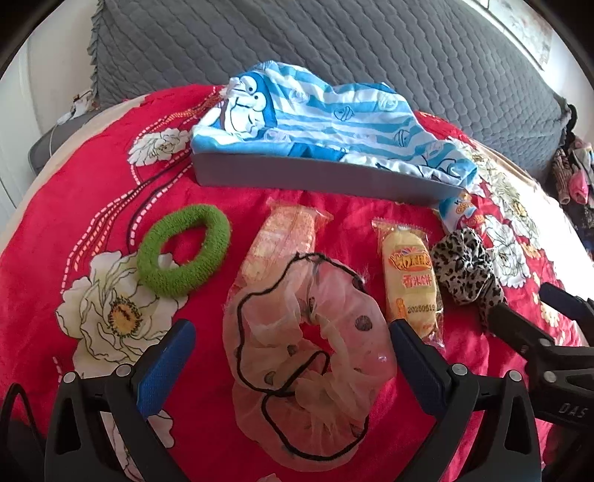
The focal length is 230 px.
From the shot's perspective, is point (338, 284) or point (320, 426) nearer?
point (320, 426)

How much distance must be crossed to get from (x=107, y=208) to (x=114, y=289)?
9.6 centimetres

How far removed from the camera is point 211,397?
4.26 inches

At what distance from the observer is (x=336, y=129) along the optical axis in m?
0.304

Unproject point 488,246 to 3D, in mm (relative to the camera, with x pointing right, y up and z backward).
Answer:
(201, 8, -174)

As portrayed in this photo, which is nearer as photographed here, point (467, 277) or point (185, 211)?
point (467, 277)

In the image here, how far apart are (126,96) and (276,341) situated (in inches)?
30.44

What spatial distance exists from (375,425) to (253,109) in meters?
0.409

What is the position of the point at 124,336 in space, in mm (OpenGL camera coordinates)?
(-126, -61, -129)

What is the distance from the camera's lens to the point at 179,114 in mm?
291

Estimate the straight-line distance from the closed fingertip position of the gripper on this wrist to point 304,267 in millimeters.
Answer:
29

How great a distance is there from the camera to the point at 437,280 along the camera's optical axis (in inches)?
6.15

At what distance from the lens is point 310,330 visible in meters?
0.138

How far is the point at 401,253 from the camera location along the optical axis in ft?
0.505

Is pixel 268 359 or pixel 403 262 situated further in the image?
pixel 403 262

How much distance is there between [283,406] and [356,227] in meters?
0.154

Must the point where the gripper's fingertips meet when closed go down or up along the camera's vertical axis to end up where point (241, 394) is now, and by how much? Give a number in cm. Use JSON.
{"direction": "down", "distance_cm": 3.4}

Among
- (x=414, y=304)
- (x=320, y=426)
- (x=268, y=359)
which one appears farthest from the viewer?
(x=414, y=304)

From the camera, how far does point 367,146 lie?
283 millimetres

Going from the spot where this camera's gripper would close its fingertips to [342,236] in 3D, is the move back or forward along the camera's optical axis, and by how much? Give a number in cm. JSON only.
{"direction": "forward", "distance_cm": 5.7}

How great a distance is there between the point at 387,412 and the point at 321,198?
0.190 metres

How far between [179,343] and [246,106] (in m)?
0.293

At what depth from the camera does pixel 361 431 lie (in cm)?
7.7

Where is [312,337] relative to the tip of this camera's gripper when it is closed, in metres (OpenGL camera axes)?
(0.012, -0.017, -0.003)

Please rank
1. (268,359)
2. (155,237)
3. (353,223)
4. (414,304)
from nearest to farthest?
(268,359), (414,304), (155,237), (353,223)

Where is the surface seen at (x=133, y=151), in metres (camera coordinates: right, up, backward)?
(-0.213, 0.137, -0.227)

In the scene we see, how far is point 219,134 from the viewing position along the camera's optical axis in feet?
0.599
